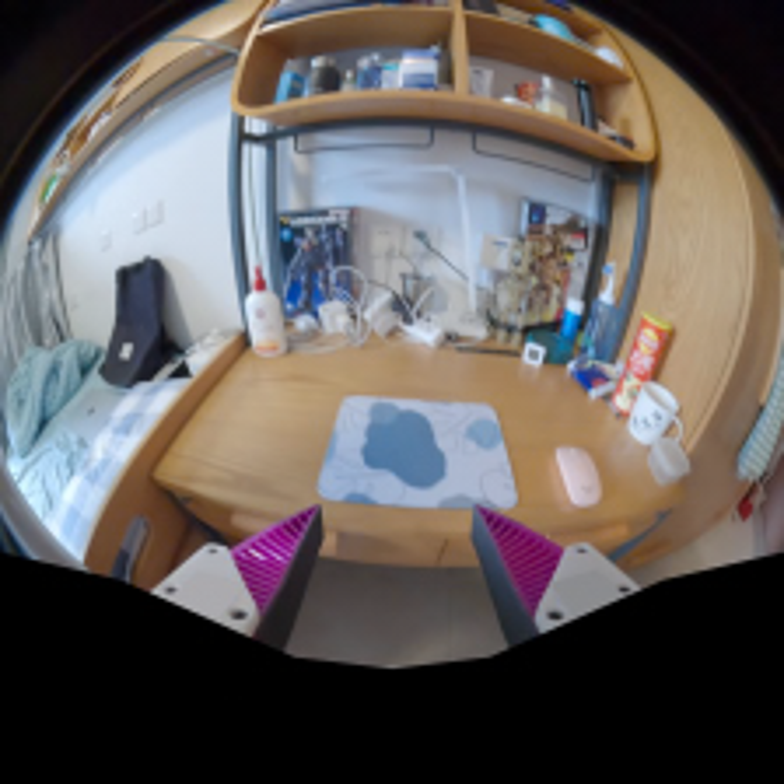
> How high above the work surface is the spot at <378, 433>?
0 millimeters
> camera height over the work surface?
333 millimeters
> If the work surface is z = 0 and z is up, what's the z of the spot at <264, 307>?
120 millimeters
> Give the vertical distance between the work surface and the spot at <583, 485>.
21 millimeters
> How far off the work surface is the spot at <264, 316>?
100 millimeters
